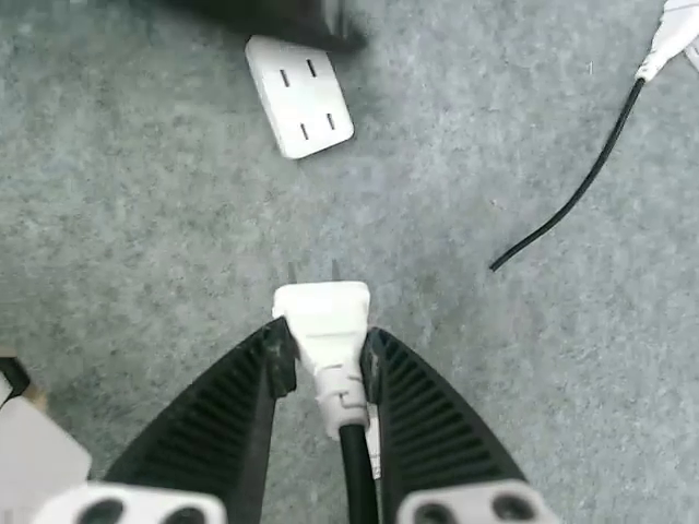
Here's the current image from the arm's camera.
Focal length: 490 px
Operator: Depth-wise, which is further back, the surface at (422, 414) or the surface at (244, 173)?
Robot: the surface at (244, 173)
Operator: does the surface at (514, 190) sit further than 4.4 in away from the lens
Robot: yes
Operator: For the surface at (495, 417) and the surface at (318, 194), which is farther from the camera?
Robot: the surface at (495, 417)
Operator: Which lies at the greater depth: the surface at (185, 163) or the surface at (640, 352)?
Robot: the surface at (640, 352)
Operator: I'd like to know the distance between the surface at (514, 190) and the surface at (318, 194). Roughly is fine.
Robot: 4 in
